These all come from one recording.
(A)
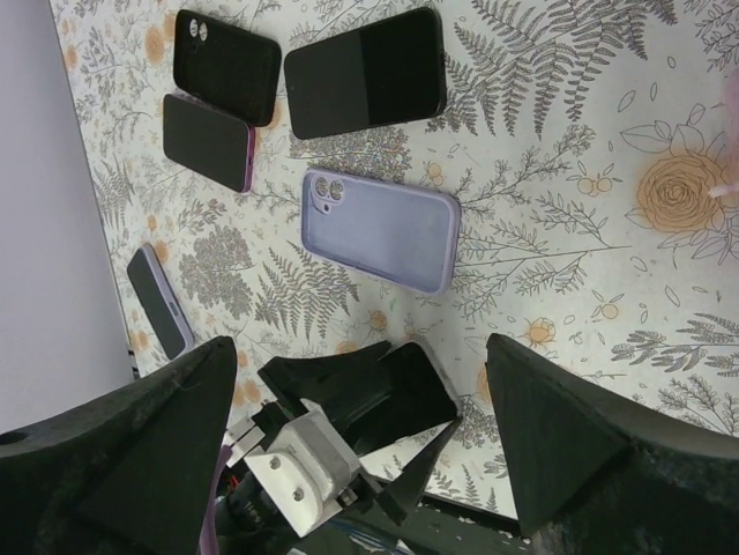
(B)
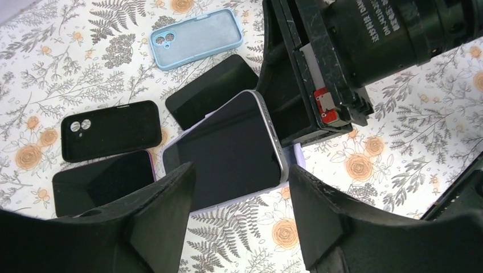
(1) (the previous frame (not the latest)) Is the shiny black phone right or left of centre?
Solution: left
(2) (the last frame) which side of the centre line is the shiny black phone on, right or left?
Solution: left
